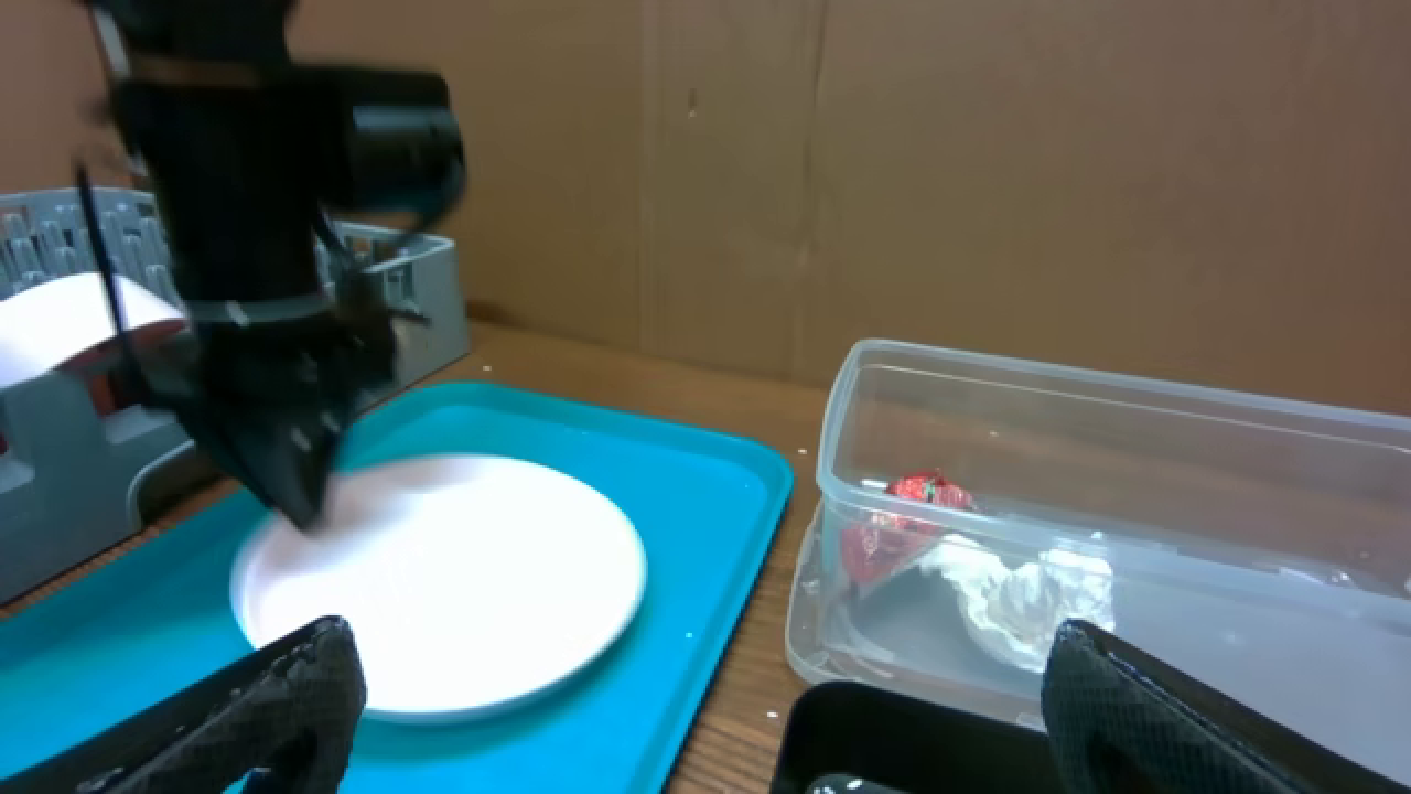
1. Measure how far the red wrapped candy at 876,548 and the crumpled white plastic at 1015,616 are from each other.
6.2 cm
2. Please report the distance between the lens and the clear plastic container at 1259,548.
40.7 cm
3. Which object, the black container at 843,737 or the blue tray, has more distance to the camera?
the blue tray
